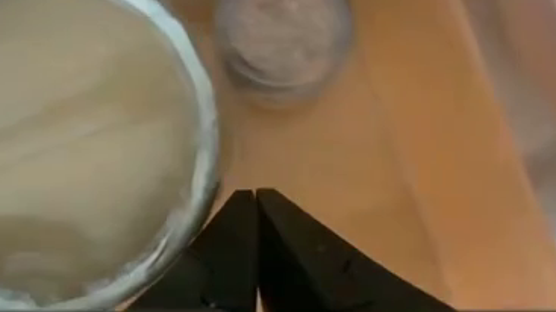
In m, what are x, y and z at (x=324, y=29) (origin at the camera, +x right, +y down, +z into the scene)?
(0.012, -0.034, 0.133)

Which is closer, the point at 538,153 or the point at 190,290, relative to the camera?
the point at 190,290

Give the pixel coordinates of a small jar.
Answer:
[284,21]

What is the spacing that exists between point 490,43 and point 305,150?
0.259ft

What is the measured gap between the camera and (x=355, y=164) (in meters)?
0.186

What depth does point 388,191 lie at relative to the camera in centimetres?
18.7

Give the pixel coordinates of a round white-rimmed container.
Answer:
[44,137]

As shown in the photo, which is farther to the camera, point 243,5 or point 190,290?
point 243,5

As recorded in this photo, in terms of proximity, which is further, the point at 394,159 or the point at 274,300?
the point at 394,159

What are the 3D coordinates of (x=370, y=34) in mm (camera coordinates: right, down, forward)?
(33, -44, 180)

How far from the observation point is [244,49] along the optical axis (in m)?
0.131

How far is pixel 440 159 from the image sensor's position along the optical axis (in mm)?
182

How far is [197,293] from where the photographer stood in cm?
6.3

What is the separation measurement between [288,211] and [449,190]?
0.108m

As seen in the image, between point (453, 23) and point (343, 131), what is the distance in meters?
0.066

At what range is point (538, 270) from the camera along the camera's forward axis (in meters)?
0.182

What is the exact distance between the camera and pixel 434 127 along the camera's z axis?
0.586ft

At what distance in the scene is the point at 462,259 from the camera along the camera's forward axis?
0.616ft

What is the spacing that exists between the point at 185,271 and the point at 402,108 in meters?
0.132
